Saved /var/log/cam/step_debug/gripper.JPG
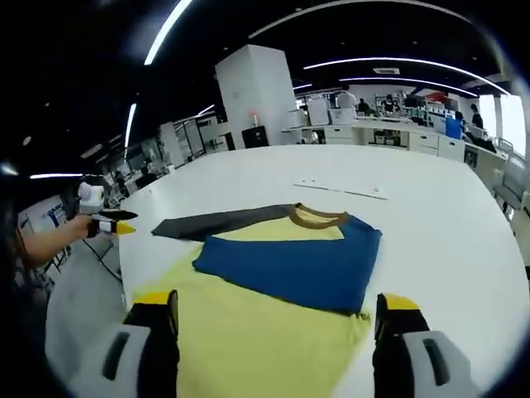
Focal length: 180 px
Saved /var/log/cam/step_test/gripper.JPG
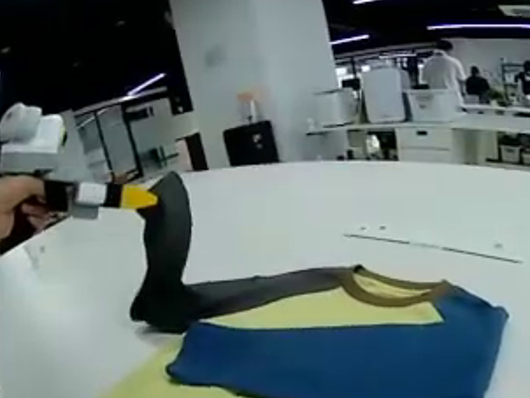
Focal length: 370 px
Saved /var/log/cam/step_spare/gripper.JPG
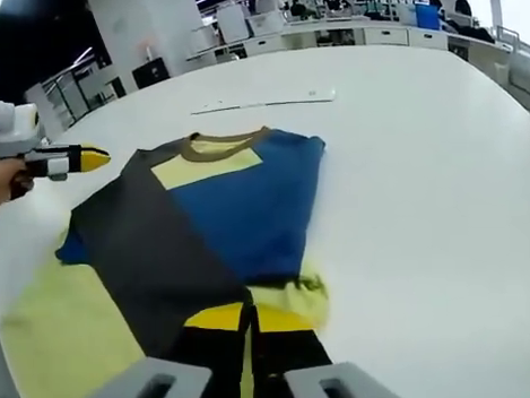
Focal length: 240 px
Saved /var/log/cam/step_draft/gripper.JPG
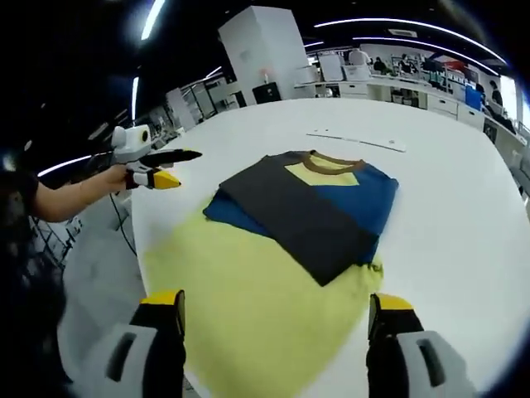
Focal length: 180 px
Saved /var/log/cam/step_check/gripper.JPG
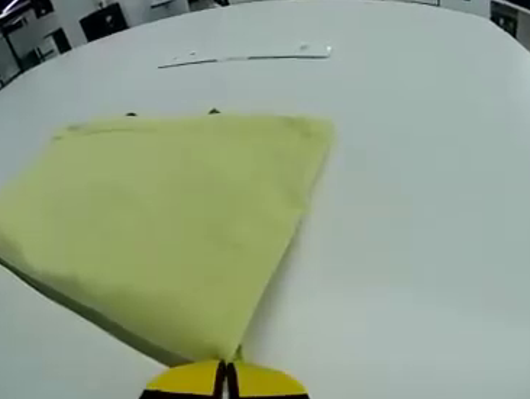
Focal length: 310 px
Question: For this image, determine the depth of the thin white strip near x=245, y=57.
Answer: 438 millimeters

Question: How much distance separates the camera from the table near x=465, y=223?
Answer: 170 millimeters

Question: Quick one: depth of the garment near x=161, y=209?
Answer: 200 millimeters

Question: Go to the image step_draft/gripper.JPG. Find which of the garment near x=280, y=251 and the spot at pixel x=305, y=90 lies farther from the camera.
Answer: The spot at pixel x=305, y=90

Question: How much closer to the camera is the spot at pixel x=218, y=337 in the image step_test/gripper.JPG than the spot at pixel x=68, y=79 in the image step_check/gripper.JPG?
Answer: 280 millimeters

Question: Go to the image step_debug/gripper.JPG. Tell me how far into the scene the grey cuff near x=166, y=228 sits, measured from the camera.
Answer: 492 millimeters

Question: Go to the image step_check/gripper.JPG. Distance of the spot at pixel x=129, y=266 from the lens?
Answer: 166 millimeters

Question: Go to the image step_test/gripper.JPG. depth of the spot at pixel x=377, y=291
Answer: 416 millimeters

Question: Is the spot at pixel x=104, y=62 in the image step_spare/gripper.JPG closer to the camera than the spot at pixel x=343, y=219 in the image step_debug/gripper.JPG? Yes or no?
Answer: No

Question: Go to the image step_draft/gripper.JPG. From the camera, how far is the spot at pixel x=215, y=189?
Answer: 401 millimeters

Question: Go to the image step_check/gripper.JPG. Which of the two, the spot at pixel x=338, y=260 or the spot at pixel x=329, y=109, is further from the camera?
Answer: The spot at pixel x=329, y=109

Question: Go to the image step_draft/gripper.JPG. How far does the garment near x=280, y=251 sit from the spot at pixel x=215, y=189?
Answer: 251 millimeters

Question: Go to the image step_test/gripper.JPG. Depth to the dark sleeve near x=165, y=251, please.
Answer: 409 millimeters

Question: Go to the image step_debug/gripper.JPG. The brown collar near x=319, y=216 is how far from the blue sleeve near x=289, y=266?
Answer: 146 millimeters

